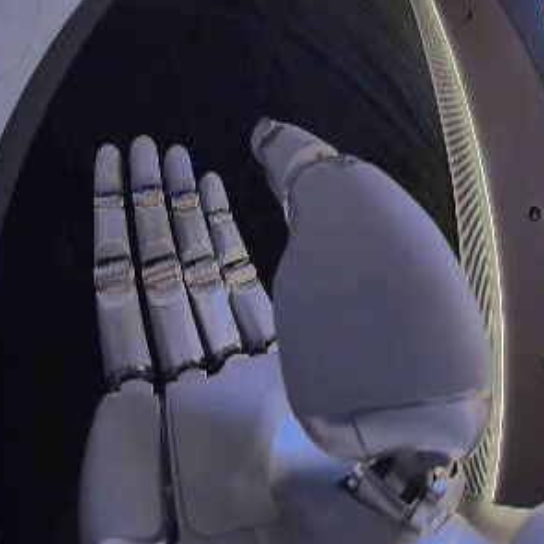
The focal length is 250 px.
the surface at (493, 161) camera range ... 1.20 metres.
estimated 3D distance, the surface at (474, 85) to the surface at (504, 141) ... 0.48 metres.
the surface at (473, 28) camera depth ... 1.15 metres.
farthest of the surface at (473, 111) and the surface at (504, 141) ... The surface at (473, 111).
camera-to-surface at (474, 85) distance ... 1.26 metres.
